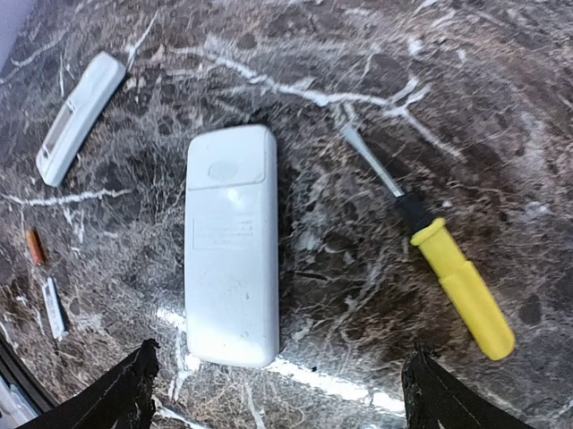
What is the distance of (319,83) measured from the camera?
17.4 centimetres

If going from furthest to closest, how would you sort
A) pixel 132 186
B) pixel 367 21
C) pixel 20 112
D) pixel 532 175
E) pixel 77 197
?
pixel 20 112 > pixel 77 197 > pixel 132 186 > pixel 367 21 > pixel 532 175

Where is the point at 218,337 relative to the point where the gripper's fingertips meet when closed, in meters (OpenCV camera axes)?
(-0.033, 0.014, 0.061)

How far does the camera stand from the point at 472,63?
0.145 m

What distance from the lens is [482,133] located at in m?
0.141

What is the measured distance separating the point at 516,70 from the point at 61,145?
356 millimetres

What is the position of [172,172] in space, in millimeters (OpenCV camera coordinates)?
(-72, -29, 199)

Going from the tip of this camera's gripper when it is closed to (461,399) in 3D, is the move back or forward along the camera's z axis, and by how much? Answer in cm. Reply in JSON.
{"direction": "back", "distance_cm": 3.5}

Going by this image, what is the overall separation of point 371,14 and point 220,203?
0.158 metres

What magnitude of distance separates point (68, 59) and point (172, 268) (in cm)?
30.6

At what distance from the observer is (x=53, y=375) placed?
8.93 inches

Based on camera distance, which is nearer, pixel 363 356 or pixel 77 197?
pixel 363 356

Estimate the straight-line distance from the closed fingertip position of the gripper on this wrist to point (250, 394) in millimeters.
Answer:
92

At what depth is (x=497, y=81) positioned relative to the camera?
13.9 cm

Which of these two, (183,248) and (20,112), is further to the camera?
(20,112)

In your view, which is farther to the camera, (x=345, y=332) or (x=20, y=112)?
(x=20, y=112)

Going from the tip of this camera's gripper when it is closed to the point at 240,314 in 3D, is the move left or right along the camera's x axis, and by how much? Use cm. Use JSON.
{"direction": "left", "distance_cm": 2.0}

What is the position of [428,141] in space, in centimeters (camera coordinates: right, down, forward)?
(8.2, -4.0, 15.0)

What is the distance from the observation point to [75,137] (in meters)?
0.225

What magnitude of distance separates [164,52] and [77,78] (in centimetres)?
13.2

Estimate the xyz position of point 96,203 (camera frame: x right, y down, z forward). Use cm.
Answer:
(-15.0, -1.0, 22.3)

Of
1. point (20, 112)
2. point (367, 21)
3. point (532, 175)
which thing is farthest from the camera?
point (20, 112)

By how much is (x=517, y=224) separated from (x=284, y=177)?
0.135 m

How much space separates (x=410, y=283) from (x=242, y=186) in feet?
0.335

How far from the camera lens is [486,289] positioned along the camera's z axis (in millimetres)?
120

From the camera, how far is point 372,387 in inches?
5.64

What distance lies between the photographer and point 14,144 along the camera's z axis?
302 millimetres
